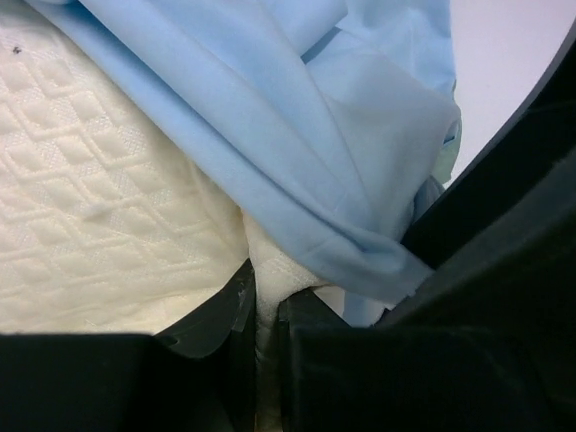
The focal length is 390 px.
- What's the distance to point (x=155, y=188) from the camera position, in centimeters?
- 14.4 centimeters
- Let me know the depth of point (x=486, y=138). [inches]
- 10.4 inches
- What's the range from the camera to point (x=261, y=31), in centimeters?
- 13.4 centimeters
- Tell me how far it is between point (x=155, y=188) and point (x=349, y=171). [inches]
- 2.9 inches
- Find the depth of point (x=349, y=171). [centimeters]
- 12.6 centimeters
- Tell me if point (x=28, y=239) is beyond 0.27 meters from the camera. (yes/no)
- no
